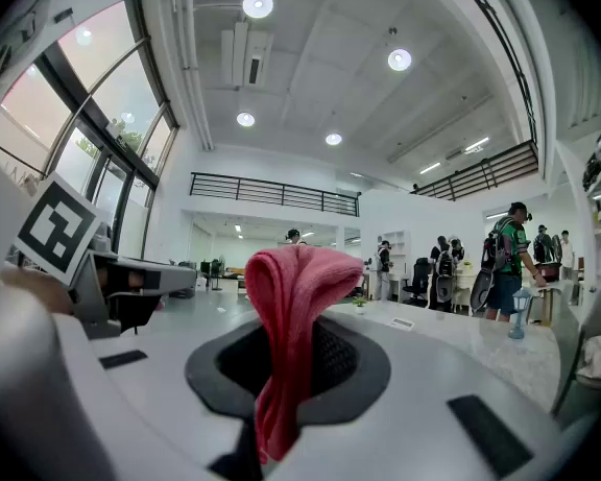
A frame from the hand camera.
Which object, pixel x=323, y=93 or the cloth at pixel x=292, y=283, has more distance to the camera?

Pixel x=323, y=93.

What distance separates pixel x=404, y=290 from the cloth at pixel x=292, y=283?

~14.5 ft.

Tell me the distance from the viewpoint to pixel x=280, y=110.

~13.6 ft.

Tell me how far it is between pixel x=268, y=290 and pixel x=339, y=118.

~20.1 ft.

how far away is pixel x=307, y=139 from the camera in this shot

~17.9 ft.

